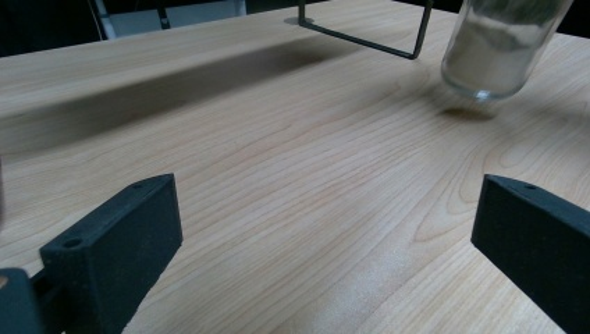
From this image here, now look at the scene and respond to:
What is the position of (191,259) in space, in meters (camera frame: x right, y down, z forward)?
(-0.043, 0.039, 0.126)

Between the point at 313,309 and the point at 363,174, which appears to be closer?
the point at 313,309

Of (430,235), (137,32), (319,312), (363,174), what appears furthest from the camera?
(137,32)

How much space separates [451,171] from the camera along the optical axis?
0.567 ft

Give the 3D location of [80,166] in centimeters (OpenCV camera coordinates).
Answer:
(-12.6, -0.1, 17.5)

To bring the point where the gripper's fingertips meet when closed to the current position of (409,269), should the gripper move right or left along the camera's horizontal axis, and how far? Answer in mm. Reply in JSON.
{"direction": "right", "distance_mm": 37}

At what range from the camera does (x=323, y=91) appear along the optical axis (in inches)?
10.00

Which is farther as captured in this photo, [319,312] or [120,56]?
[120,56]

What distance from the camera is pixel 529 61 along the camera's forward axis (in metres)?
0.20

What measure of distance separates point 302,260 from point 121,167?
0.395ft

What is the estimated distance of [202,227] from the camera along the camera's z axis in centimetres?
14.0

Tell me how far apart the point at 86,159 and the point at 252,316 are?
14.4 cm

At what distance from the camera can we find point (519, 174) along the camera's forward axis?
172 mm

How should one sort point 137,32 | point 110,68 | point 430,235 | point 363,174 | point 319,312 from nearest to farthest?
point 319,312 < point 430,235 < point 363,174 < point 110,68 < point 137,32

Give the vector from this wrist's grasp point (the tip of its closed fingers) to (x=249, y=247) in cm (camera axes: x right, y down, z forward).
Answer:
(-2.9, 2.7, 1.8)

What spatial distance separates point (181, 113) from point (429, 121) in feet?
0.60

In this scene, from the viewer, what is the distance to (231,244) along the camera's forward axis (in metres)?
0.13

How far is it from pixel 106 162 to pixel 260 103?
0.373 ft

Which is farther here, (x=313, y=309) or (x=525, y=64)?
(x=525, y=64)

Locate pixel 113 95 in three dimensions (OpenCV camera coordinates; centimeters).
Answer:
(-14.9, -5.9, 24.7)

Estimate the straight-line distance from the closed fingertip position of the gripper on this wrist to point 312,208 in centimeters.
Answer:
3.9

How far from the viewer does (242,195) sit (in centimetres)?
15.7

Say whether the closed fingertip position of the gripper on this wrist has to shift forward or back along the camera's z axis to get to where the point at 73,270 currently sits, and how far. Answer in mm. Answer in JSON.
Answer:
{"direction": "back", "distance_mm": 61}

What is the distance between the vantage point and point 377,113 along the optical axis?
0.23 metres

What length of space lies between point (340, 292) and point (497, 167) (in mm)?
128

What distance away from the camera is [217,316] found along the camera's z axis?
107 mm

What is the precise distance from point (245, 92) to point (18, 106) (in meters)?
0.17
